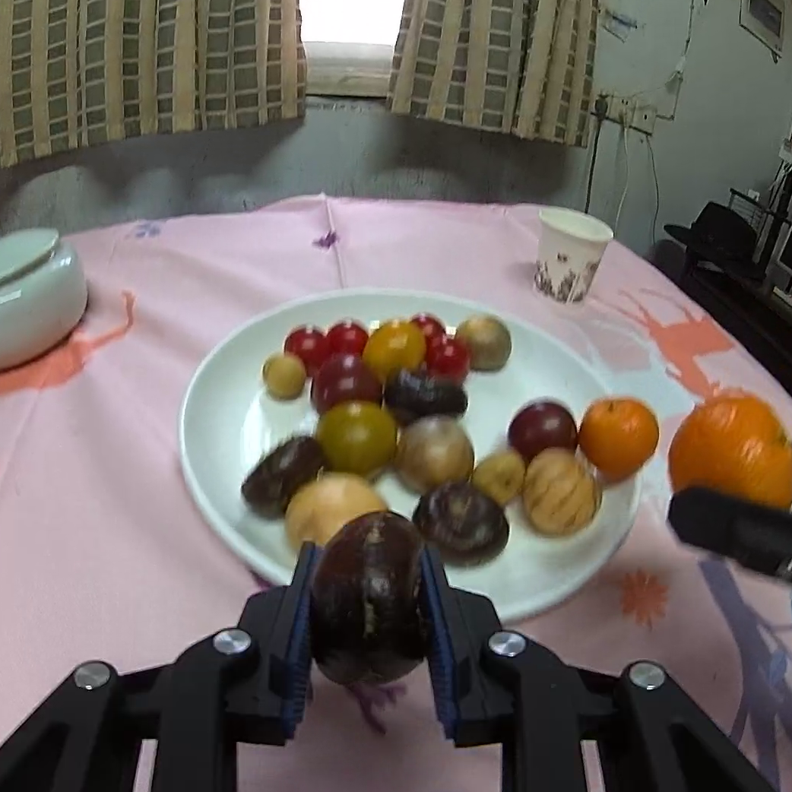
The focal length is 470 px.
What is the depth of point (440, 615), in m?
0.091
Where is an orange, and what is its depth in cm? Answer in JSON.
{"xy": [618, 431], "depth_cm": 20.9}
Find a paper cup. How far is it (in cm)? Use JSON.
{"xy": [576, 239], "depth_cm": 34.9}
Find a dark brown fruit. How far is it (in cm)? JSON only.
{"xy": [369, 630], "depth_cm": 8.8}
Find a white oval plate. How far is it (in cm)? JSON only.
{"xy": [229, 421], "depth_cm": 25.6}
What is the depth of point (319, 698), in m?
0.167
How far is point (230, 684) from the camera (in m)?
0.071
